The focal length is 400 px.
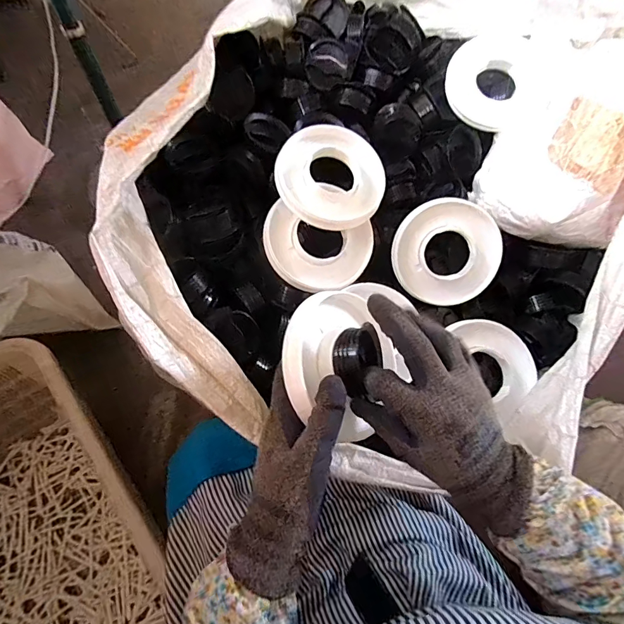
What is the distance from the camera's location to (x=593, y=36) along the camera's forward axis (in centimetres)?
48.7

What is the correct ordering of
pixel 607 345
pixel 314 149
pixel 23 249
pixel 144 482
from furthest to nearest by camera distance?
pixel 144 482 > pixel 23 249 > pixel 314 149 > pixel 607 345

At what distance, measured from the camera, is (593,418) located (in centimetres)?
82.4

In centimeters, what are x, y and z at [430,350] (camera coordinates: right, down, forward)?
(8.9, 2.9, 30.3)

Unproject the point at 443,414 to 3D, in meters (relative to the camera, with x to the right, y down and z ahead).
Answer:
(0.094, 0.074, 0.289)

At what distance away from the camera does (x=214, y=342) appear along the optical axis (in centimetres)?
40.7

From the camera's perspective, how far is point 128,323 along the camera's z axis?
371 mm

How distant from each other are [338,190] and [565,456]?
1.185 feet

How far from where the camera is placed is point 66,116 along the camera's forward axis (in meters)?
1.312

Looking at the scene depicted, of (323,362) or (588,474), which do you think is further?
(588,474)

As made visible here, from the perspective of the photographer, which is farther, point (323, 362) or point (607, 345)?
point (607, 345)

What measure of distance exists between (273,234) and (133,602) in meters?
0.738

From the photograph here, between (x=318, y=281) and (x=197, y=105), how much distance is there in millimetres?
234

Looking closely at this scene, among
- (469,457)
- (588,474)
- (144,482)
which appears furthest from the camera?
(144,482)

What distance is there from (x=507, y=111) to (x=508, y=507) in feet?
1.594

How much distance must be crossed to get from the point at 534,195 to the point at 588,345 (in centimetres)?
20.0

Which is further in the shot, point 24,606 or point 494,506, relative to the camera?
point 24,606

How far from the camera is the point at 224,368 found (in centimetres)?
40.1

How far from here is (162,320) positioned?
15.91 inches

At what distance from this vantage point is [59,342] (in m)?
0.842

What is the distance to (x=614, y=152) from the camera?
17.57 inches

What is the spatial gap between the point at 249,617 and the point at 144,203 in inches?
16.07

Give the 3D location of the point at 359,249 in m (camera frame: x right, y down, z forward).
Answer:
(0.058, -0.077, 0.495)
